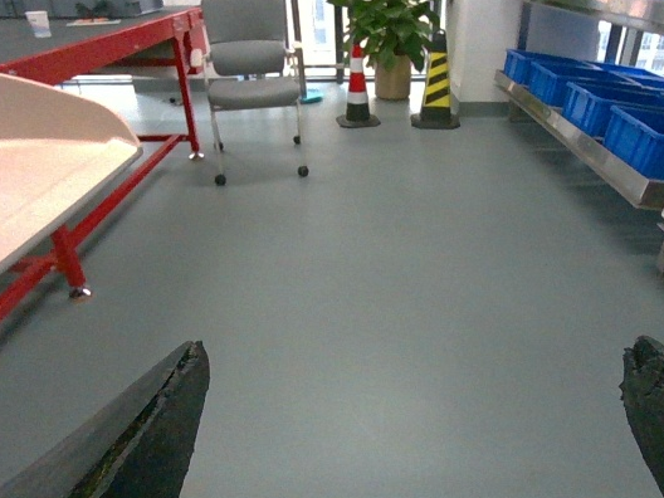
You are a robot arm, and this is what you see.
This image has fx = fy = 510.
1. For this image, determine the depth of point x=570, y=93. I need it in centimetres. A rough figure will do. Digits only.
237
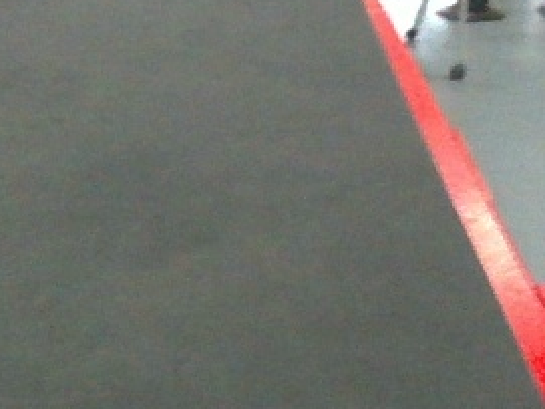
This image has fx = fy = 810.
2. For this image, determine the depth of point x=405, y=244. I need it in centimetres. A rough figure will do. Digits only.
61
